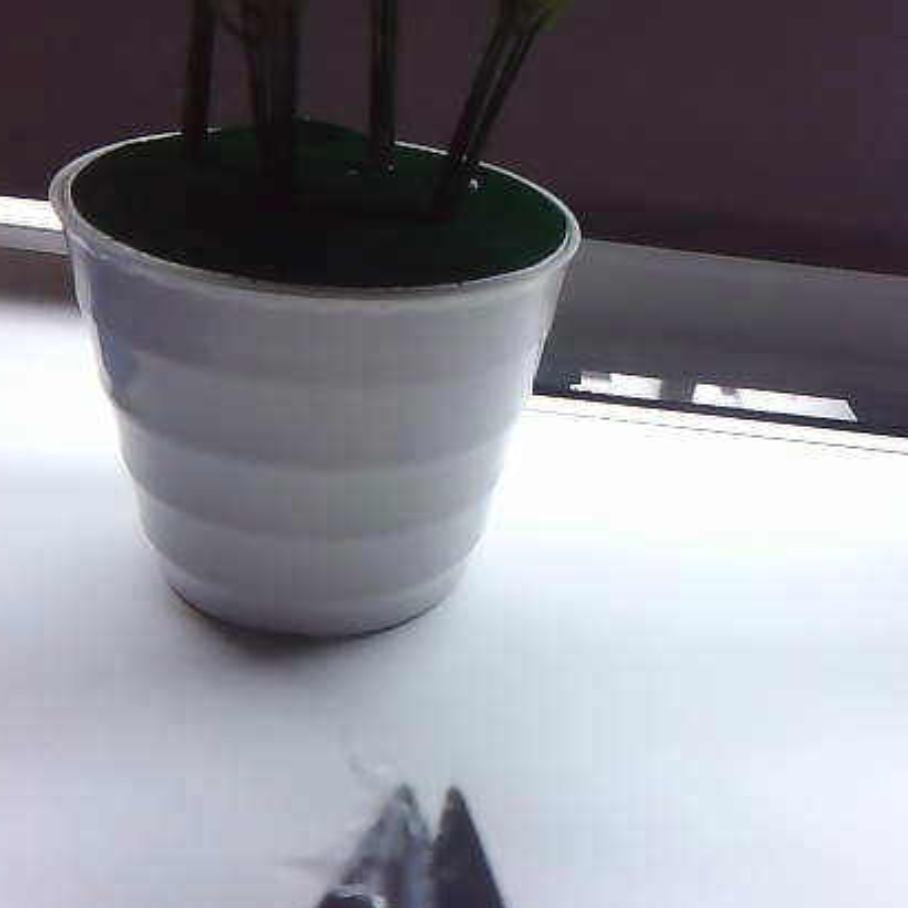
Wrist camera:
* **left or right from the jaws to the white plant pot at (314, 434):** left
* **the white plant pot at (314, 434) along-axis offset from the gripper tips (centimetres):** 18
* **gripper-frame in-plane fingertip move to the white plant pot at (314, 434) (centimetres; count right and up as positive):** [-5, -6]
